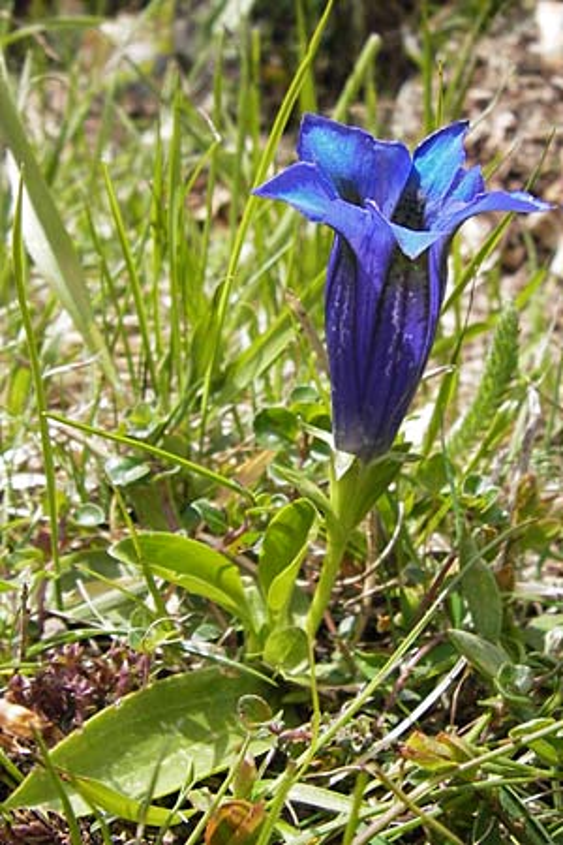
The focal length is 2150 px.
Input: Depth to the narrow leaf @ <188, 568>, please. Use metres. No need to be exact. Leave out the unit.
Output: 0.35
Input: Please report the distance between the lens and the leaf @ <151, 740>. Use metres. No need to be exact. Leave out the unit.
Output: 0.34
Input: Camera-to-green flower stem @ <348, 519> range? Use metres. No need to be exact. Leave out the unit.
Output: 0.34
